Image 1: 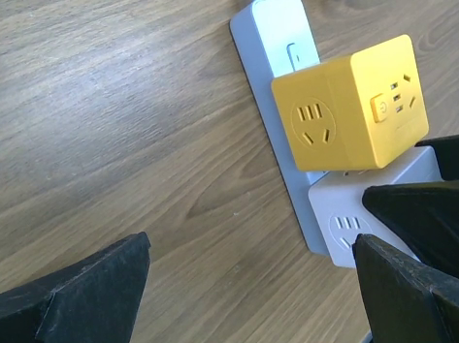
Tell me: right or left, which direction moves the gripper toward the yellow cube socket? right
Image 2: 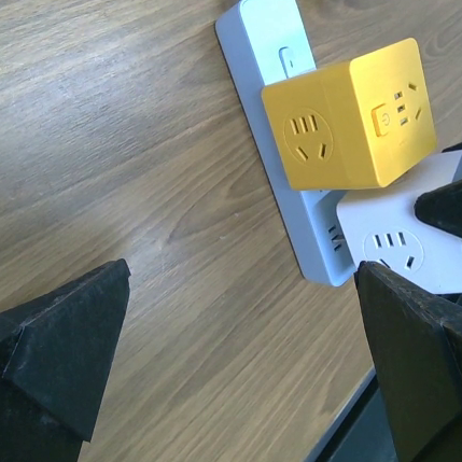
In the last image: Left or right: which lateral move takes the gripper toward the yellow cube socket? right
